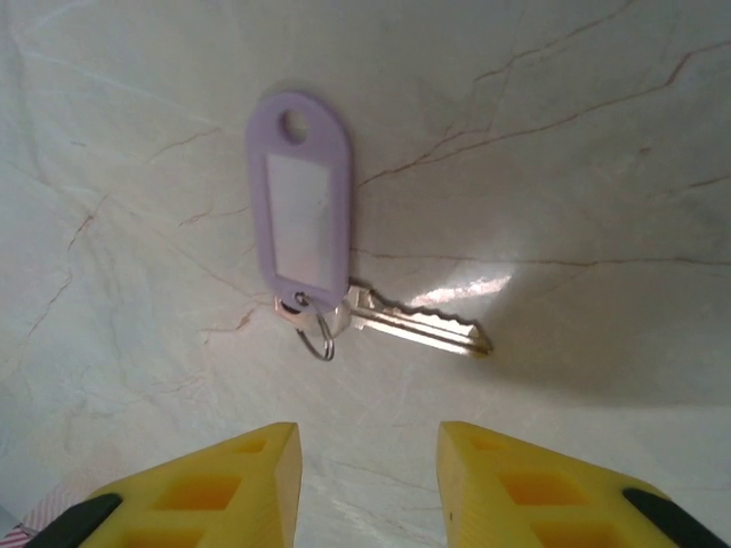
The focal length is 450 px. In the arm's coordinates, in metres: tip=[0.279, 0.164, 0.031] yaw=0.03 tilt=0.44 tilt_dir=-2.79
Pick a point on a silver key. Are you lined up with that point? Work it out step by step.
Silver key: pixel (430, 328)
Going straight down, the gripper lands at: (403, 373)
Gap right in the image ≈ 0.007 m
Gap up in the image ≈ 0.017 m
Image right, in the arm's axes = (cos(yaw), sin(yaw)) = (cos(0.03), sin(0.03)) = (1.000, 0.030)
Image up, in the arm's axes = (-sin(yaw), cos(yaw)) = (-0.030, 1.000)
Move = gap right × image right + gap up × image up = 0.007 × (1.000, 0.030) + 0.017 × (-0.030, 1.000) = (0.006, 0.017) m
New position = tip + move = (0.279, 0.164) + (0.006, 0.017) = (0.285, 0.181) m
Distance to move = √(0.006² + 0.017²) = 0.018 m
Lined up (within 0.02 m)? 0.018 < 0.02, so yes
